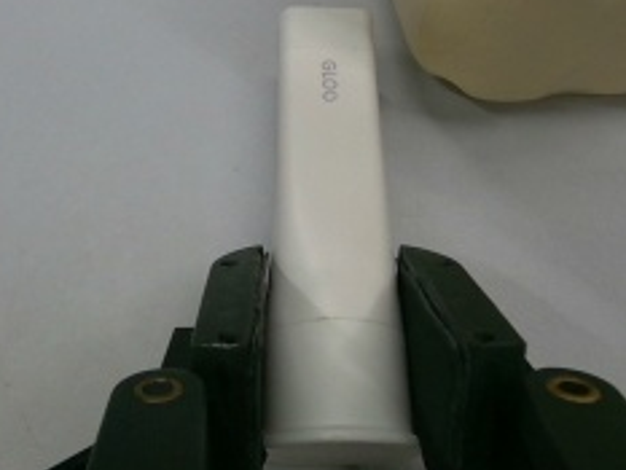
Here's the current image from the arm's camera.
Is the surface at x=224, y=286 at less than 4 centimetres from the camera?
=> No.
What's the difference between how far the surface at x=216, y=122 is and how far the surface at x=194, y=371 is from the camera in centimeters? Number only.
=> 6.8
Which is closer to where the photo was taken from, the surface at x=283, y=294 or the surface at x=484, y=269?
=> surface at x=283, y=294
